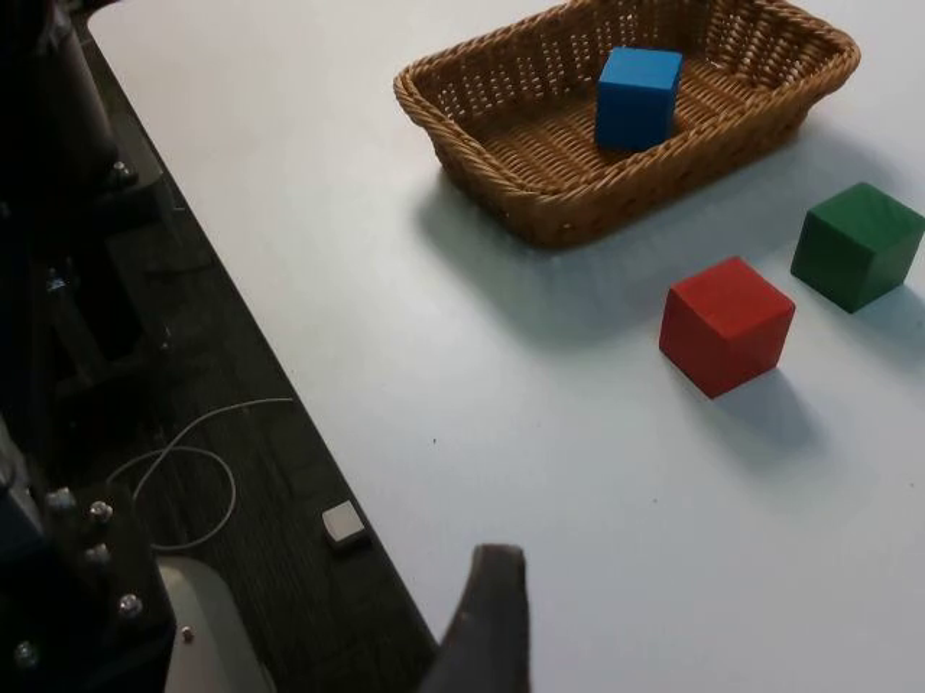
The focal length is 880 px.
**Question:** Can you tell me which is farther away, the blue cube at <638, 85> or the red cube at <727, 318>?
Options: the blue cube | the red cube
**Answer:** the blue cube

